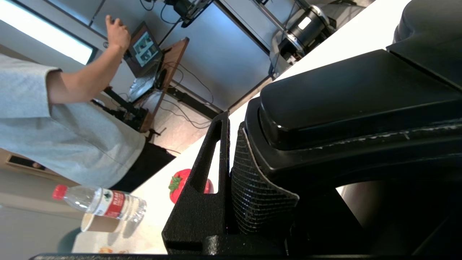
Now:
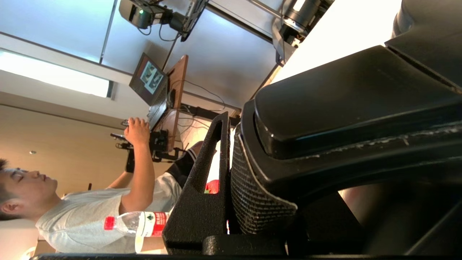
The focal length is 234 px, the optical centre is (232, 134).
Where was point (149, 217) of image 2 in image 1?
[106, 195]
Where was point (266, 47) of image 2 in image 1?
[262, 57]
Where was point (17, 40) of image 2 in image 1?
out of view
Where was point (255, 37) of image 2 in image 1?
[253, 44]
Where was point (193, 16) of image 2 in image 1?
[200, 5]
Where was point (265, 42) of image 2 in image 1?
[262, 51]
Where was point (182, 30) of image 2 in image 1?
[185, 15]
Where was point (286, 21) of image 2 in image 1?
[288, 35]
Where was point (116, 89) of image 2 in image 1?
[98, 57]
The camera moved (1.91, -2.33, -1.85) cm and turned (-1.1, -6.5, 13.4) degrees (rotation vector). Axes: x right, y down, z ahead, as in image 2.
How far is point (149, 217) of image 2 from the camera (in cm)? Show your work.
Same point in image 1: (106, 195)
Lens distortion: small
Without the rotation = (106, 195) rotated by (1.1, 6.5, -13.4) degrees = (155, 210)
Disparity in y = 210 - 217 = -7 px, too small to triangulate
Depth by eye ≈ 61.8 cm
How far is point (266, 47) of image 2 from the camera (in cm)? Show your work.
Same point in image 1: (262, 57)
Lens distortion: small
Without the rotation = (262, 57) rotated by (1.1, 6.5, -13.4) degrees = (270, 43)
Disparity in x = 270 - 266 = 4 px, too small to triangulate
Depth by eye ≈ 171.5 cm
